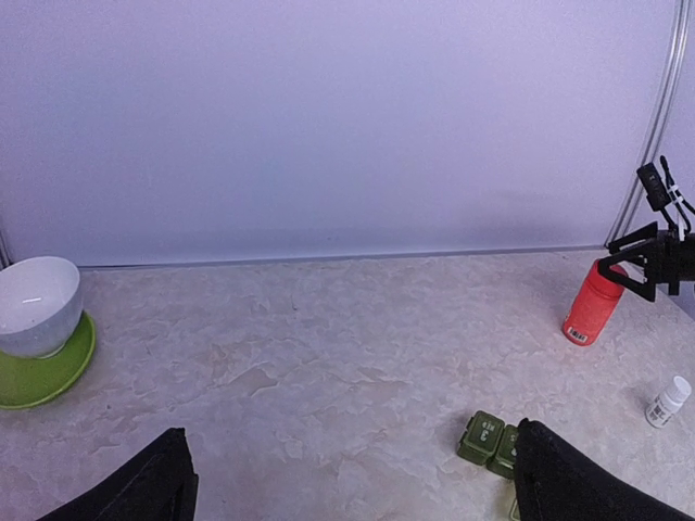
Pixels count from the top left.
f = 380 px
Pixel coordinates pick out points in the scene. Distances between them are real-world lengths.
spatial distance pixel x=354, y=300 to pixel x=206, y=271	0.188 m.
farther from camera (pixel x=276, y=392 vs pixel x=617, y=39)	Pixel x=617, y=39.
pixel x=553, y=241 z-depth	0.708 m.
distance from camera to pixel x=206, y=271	0.460 m.
